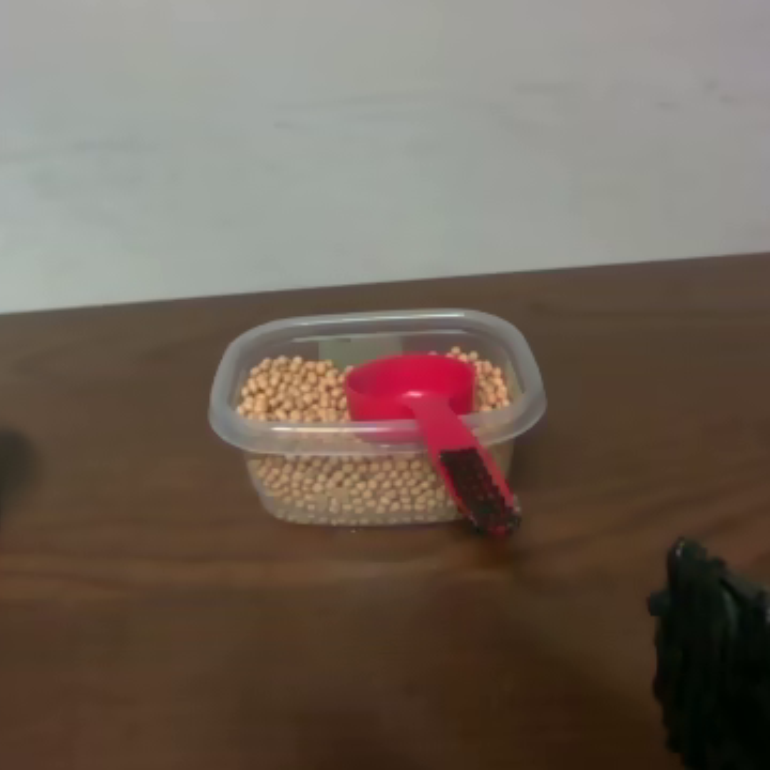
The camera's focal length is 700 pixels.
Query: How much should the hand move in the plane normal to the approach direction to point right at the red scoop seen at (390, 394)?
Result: Right: 0.043 m, down: 0.080 m.
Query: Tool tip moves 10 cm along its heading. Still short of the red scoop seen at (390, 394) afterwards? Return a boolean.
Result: True
